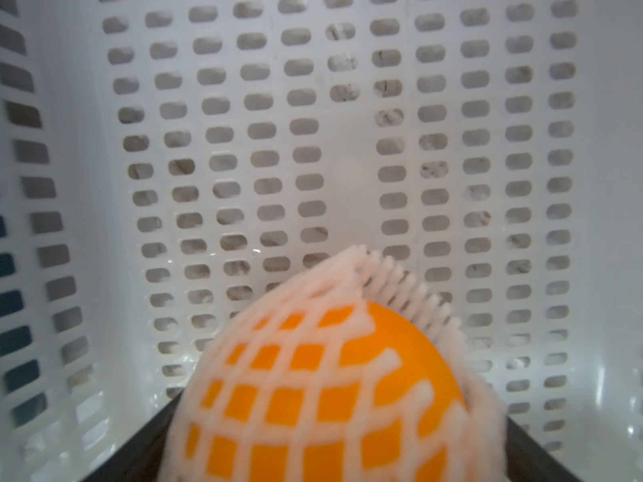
Prompt: Depth of the spot at pixel (504, 211) from the viewer?
A. 47.1 cm
B. 101.1 cm
C. 21.9 cm
D. 10.2 cm
Response: D

Prompt: is the spot at pixel (590, 139) nearer to camera compared to the spot at pixel (179, 453)
A. Yes
B. No
Response: B

Prompt: How far does the camera sit from the spot at pixel (120, 242)?
A. 20.9 cm
B. 10.8 cm
Response: B

Prompt: What's the distance from my viewpoint to the spot at pixel (565, 272)?
A. 10.5 cm
B. 20.0 cm
C. 5.5 cm
D. 2.9 cm
Response: A

Prompt: What depth would a depth sensor at the camera report for the spot at pixel (192, 256)?
A. 4.1 cm
B. 17.7 cm
C. 6.6 cm
D. 10.8 cm
Response: D

